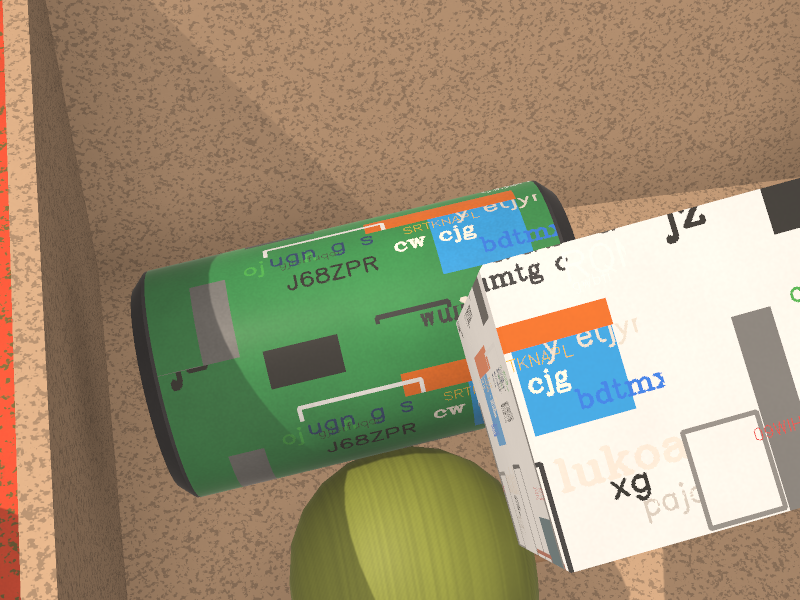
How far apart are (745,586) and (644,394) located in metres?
0.202

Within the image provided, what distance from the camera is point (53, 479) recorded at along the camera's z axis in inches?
10.84

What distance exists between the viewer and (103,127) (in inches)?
19.37

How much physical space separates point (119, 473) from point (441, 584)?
150 millimetres

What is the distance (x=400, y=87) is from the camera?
506 millimetres

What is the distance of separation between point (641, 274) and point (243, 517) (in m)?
0.226

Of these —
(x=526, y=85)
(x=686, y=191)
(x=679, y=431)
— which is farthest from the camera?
(x=686, y=191)

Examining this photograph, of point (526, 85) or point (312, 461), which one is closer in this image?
point (312, 461)

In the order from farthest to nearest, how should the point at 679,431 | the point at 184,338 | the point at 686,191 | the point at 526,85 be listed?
1. the point at 686,191
2. the point at 526,85
3. the point at 184,338
4. the point at 679,431

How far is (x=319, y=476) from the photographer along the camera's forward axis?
1.567 ft

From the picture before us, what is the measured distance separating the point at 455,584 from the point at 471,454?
4.57 inches

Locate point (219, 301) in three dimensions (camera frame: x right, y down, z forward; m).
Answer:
(-0.048, 0.000, 0.379)

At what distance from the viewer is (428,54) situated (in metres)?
0.498

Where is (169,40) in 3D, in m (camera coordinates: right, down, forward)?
(-0.077, -0.086, 0.471)

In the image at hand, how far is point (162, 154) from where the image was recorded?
50.6cm

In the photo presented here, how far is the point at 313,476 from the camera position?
478 millimetres

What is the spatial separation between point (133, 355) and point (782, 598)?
9.39 inches

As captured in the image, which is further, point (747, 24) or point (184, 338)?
point (747, 24)

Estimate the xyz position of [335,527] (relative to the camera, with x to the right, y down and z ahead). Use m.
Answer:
(-0.017, 0.061, 0.383)

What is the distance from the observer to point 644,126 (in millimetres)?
545

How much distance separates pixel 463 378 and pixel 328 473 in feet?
0.374

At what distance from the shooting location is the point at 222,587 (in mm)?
448
